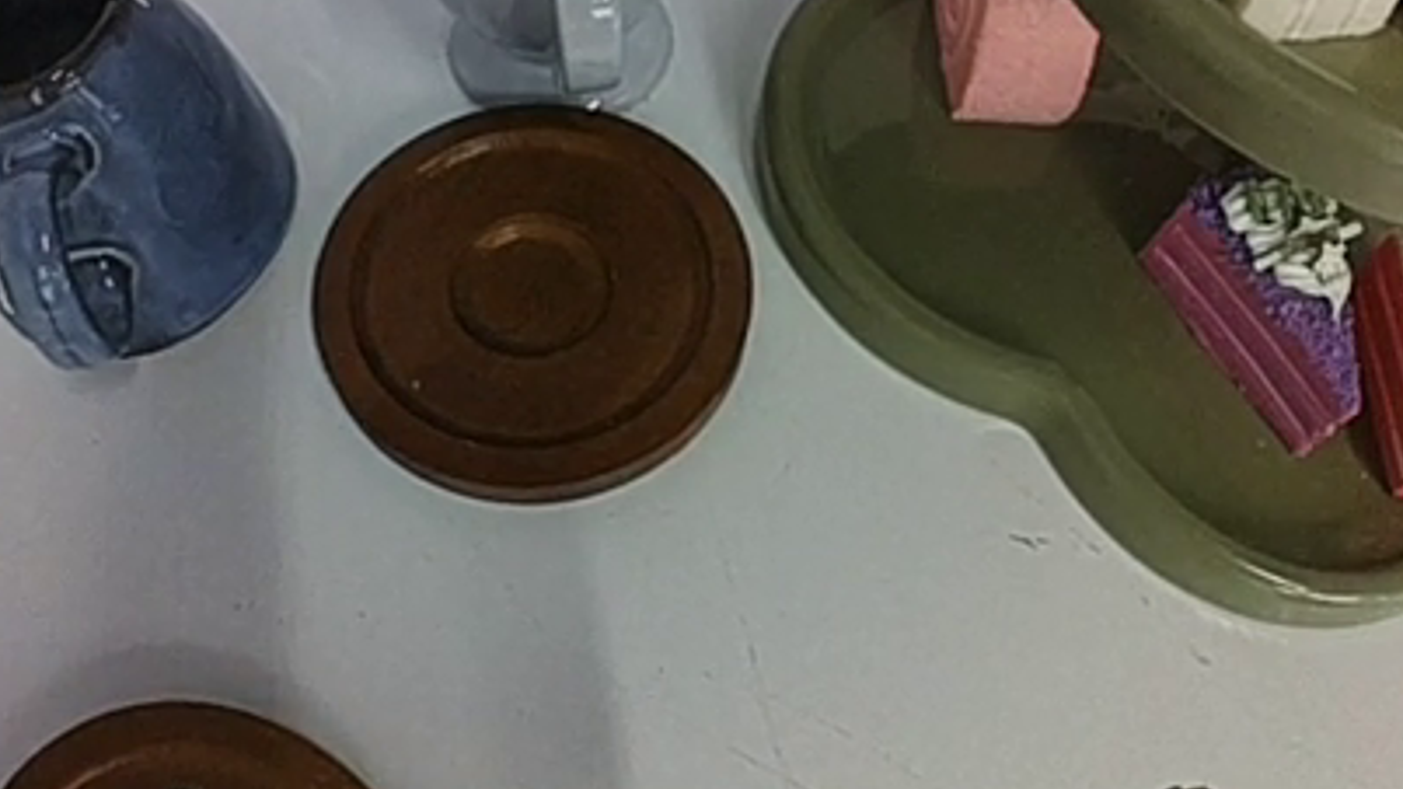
Operator: If a hand at the photo's centre retreats from the dark-blue cup, does it go right or left?
Robot: right
Operator: Suppose the image is rotated 180 degrees. Which of the dark-blue cup or the pink roll cake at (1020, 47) would end up nearer the top edge?
Robot: the dark-blue cup
Operator: A pointer held at the pink roll cake should indicate the dark-blue cup. Which way in the image does it aim horizontally, right or left?
Robot: left
Operator: Compared with the left side of the image, does the right side show more or less of the pink roll cake?
Robot: more
